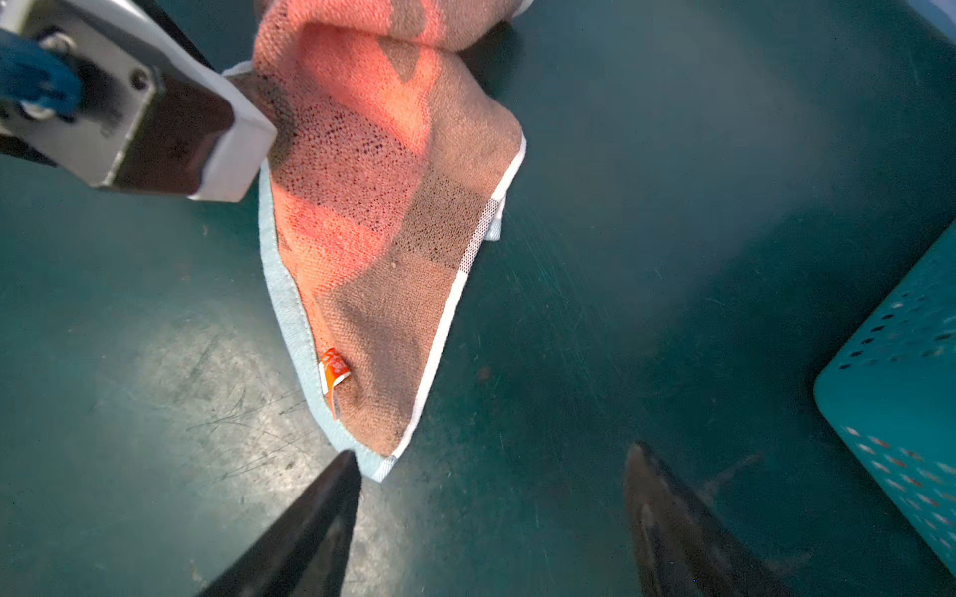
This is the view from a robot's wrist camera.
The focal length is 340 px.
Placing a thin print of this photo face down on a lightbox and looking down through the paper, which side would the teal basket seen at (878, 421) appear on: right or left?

Left.

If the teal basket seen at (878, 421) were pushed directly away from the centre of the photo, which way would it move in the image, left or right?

Right.

